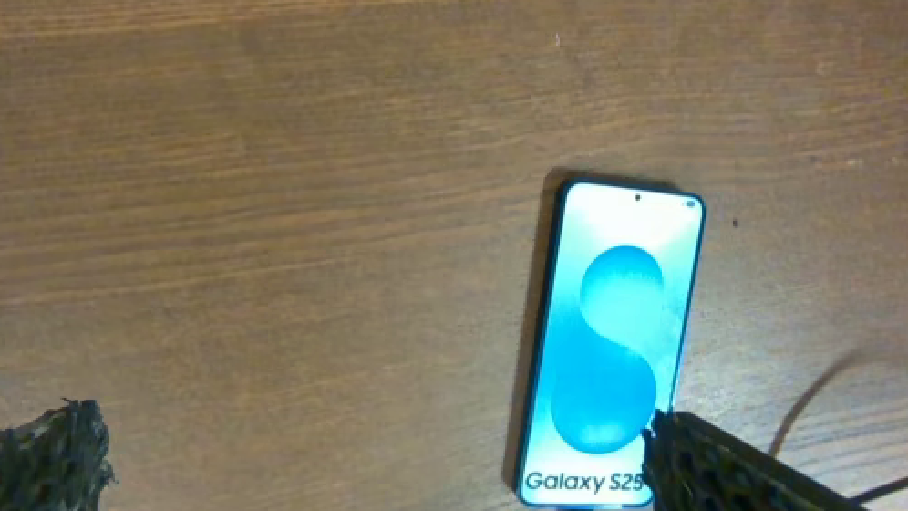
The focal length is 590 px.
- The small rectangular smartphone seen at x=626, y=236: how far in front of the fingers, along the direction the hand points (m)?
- The forward distance from the fingertips along the tool axis to the small rectangular smartphone seen at x=626, y=236 is 0.179 m.
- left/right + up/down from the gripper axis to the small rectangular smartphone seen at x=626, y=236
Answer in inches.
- In the end effector's frame, pointing the fingers straight at the small rectangular smartphone seen at x=626, y=236 calls for a shift of 4.5 in to the right and 2.1 in down.
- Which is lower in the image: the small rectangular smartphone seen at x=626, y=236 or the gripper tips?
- In the image, the gripper tips appear lower than the small rectangular smartphone seen at x=626, y=236.
